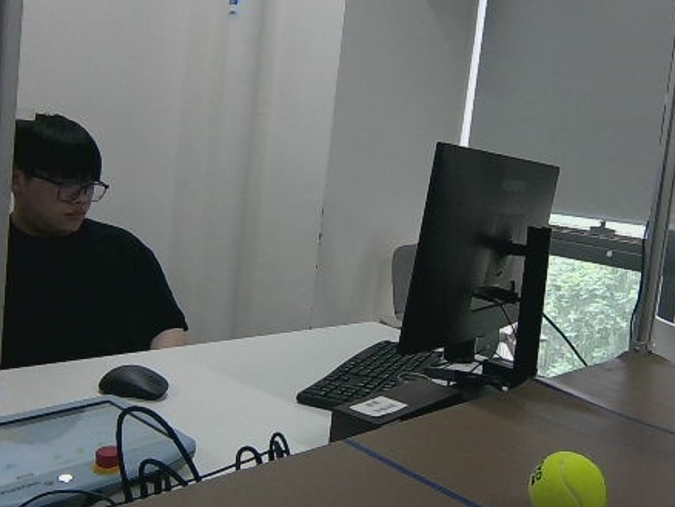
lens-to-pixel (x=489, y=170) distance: 1.1 m
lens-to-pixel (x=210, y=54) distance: 2.7 m
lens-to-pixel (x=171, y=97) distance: 2.7 m
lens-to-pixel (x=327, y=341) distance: 1.6 m
